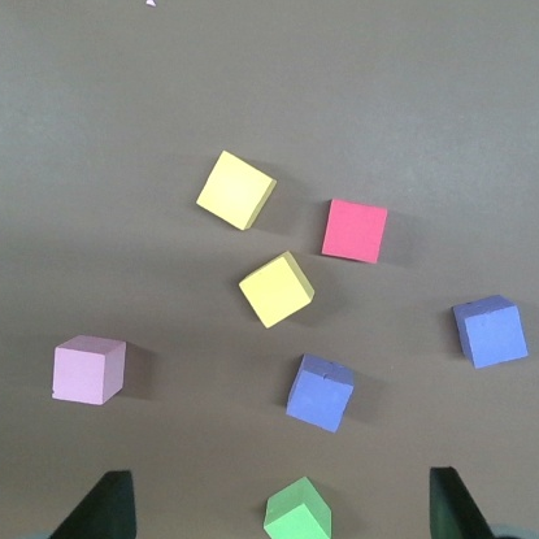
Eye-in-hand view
the yellow block at (237, 191) aperture needed (cm): 6.4
the pink block at (88, 364) distance from the green cube at (296, 522) (cm): 30.5
the pink block at (88, 364) span across (cm): 7.4
